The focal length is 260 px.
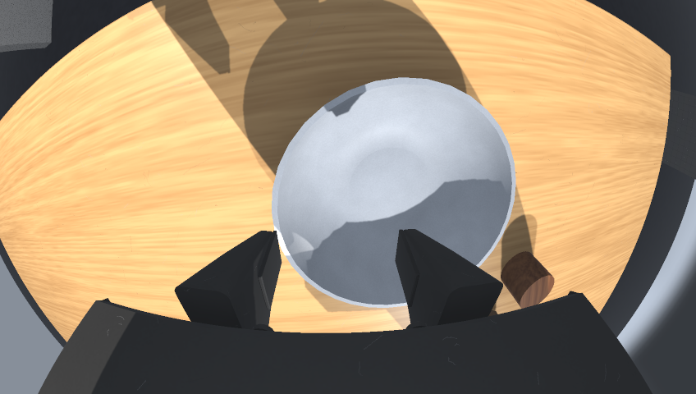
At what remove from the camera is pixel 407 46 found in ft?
0.44

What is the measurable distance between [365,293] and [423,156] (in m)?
0.10

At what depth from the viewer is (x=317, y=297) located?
20.8cm

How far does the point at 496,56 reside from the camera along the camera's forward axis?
0.14 metres

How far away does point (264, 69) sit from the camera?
135 mm

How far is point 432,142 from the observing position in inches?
6.04

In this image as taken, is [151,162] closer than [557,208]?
Yes

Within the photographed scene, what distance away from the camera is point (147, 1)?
600mm

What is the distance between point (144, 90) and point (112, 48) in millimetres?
49

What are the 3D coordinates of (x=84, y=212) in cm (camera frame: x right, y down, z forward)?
(-25.2, 1.5, 16.2)

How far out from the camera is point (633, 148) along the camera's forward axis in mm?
168

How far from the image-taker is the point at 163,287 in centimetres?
19.9

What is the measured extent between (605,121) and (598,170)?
5.0 cm

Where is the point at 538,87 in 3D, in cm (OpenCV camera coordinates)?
(13.9, -8.0, 14.5)

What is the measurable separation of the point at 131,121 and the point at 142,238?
100mm

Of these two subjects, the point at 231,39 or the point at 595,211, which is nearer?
the point at 231,39

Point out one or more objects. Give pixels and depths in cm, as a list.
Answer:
- bowl [390, 185]: 16.6 cm
- cylinder [527, 279]: 18.0 cm
